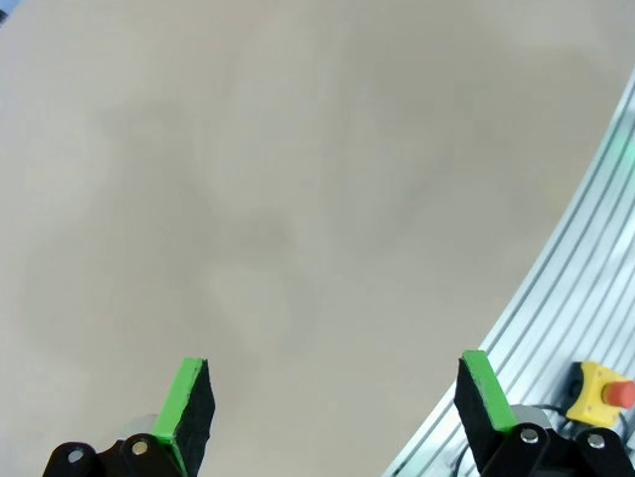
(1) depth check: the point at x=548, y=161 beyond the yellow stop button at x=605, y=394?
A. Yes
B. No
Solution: B
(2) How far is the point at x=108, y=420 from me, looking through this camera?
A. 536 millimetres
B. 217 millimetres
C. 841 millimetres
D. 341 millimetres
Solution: D
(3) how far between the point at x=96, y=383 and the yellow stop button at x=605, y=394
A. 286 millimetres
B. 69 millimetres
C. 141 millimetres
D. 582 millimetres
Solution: D
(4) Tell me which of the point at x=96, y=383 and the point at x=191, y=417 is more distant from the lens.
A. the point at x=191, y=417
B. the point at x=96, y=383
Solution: B
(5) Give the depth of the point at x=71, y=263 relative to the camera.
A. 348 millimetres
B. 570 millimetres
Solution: A
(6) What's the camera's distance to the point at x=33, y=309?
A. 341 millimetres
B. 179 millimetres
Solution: A
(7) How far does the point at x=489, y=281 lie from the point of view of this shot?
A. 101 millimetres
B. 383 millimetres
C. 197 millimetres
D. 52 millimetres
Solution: B
